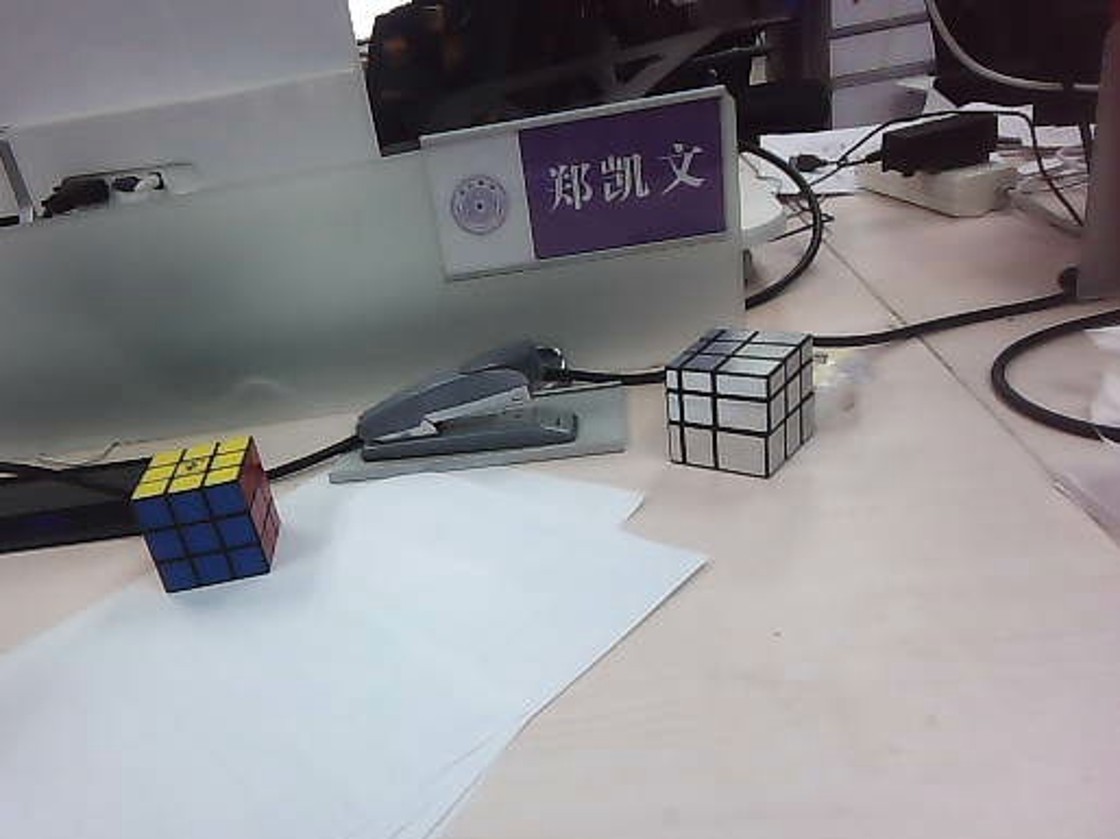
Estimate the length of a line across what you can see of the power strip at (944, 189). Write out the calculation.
Real size ≈ 12.7 cm
Opposite edges: (870, 191), (1012, 189)
Size in pixels = √((1012 - 870)² + (191 - 189)²) = 142 px
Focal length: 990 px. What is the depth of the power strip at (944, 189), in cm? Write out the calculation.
Depth = focal length × real size / size in pixels = 990 × 12.7 / 142 = 88.5 cm
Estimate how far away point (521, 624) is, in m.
0.441
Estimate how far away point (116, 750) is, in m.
0.418
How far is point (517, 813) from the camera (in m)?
0.346
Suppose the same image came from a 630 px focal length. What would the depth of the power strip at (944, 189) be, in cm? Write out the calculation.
Depth = focal length × real size / size in pixels = 630 × 12.7 / 142 = 56.3 cm
